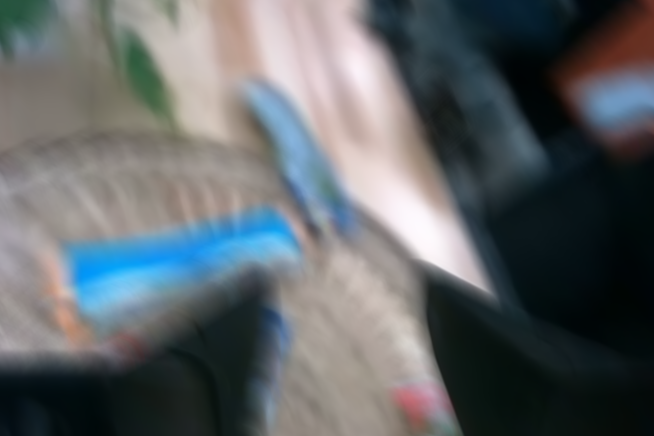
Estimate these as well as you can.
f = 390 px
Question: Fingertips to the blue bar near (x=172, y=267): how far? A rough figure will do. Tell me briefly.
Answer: The distance separating the blue bar near (x=172, y=267) from the fingertips is 13 cm.

